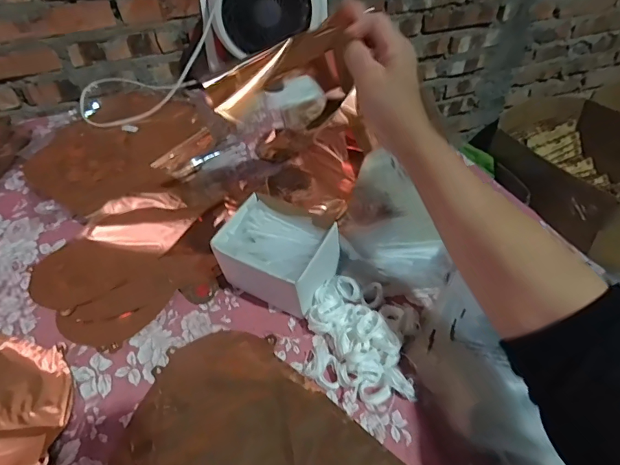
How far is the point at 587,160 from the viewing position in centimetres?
139.7

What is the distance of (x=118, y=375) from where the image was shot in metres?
0.440

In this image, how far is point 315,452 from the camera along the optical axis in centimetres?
37.7

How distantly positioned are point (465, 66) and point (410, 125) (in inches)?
40.22

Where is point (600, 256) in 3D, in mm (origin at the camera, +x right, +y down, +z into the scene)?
(748, 61, 1094)

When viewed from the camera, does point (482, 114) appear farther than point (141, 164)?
Yes

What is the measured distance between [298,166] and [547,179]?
0.726 metres

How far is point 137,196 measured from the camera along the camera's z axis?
1.943 ft

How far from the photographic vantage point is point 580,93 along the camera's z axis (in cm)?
141.6

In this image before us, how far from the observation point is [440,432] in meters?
0.391

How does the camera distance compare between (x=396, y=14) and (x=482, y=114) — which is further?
(x=482, y=114)

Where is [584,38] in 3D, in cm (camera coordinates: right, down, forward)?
(86.1, -61.0, 133.4)

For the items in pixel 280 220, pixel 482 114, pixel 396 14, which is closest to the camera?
pixel 280 220

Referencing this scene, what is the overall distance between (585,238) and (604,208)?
118mm

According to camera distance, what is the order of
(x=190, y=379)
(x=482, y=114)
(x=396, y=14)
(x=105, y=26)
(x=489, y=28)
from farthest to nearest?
(x=482, y=114), (x=489, y=28), (x=396, y=14), (x=105, y=26), (x=190, y=379)

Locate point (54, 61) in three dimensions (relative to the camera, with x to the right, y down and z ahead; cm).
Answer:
(-52.3, -35.0, 86.6)

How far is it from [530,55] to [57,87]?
4.222 ft

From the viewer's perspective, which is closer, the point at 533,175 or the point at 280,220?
the point at 280,220

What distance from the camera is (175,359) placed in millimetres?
453

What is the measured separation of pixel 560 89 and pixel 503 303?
1.457 m

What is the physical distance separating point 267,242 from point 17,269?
0.345m

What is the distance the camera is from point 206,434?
392 millimetres

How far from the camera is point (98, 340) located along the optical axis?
471mm
